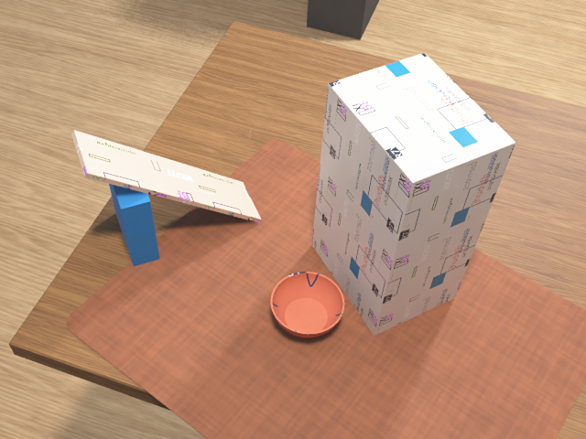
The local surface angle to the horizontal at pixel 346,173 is 90°.
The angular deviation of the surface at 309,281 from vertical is 22°.
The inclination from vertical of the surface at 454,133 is 90°.
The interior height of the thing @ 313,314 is 30 millimetres.
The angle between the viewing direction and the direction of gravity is 40°.
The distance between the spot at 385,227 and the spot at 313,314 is 180 millimetres.
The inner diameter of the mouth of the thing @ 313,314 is 79 millimetres.
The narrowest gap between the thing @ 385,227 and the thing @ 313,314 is 16 millimetres.
